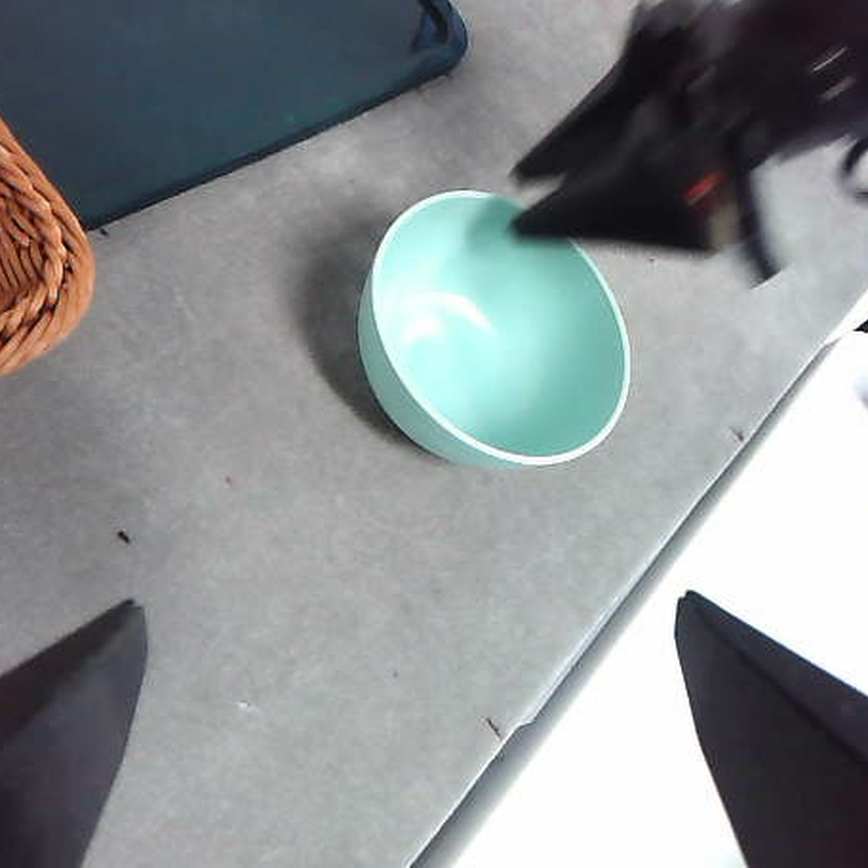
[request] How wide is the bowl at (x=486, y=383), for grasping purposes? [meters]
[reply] ~0.116 m
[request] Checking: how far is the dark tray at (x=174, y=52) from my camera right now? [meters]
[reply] ~0.383 m
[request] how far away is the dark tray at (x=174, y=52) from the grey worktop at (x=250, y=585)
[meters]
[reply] ~0.236 m
